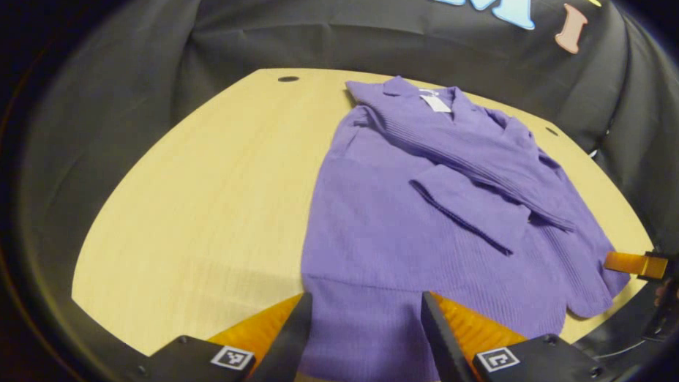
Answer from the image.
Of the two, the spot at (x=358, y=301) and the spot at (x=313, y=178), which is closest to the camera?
the spot at (x=358, y=301)
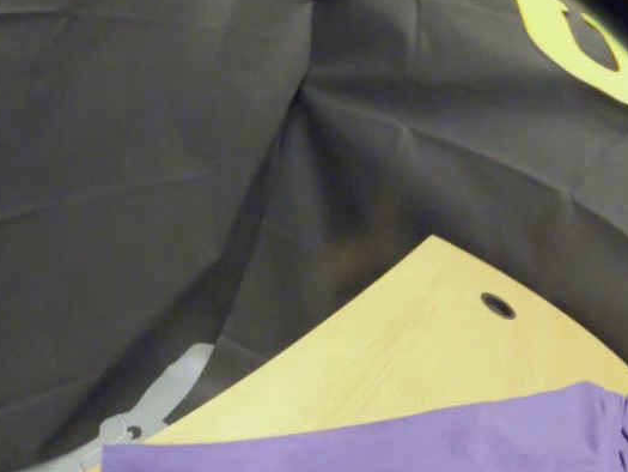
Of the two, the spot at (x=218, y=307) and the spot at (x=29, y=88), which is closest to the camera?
the spot at (x=29, y=88)
